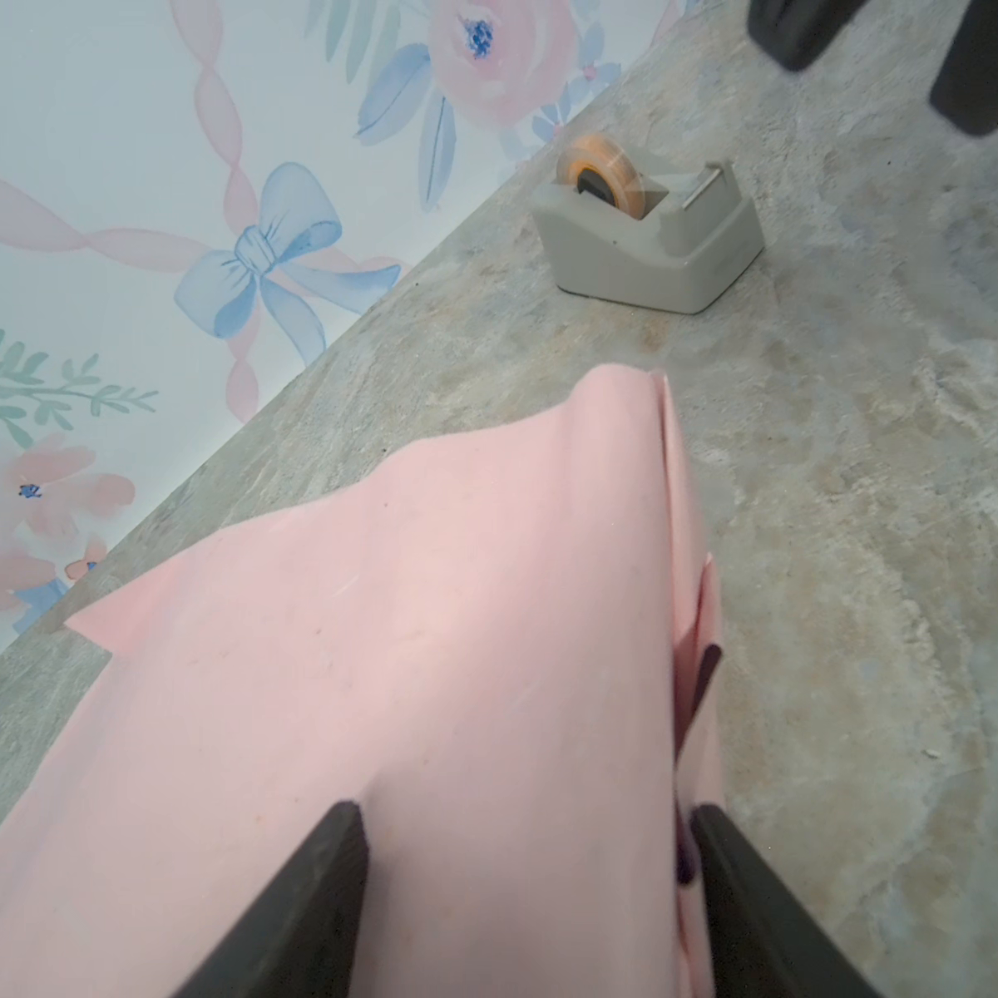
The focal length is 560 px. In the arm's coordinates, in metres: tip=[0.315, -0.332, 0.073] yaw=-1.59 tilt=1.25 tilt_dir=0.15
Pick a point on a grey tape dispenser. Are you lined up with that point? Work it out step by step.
Grey tape dispenser: at (650, 243)
Where the gripper would land if it went straight down: (534, 823)
Gap right in the image ≈ 0.044 m
Gap up in the image ≈ 0.229 m
Image right, in the arm's axes = (cos(yaw), sin(yaw)) = (cos(-1.59), sin(-1.59)) = (-0.019, -1.000)
Image up, in the arm's axes = (-sin(yaw), cos(yaw)) = (1.000, -0.019)
Move = gap right * image right + gap up * image up = 0.044 * (-0.019, -1.000) + 0.229 * (1.000, -0.019) = (0.228, -0.048) m
Goal = tip + move = (0.315, -0.332) + (0.228, -0.048) = (0.543, -0.380) m
Length of the move = sqrt(0.228^2 + (-0.048)^2) = 0.233 m
Lined up (within 0.02 m)? 0.233 >= 0.02, so no
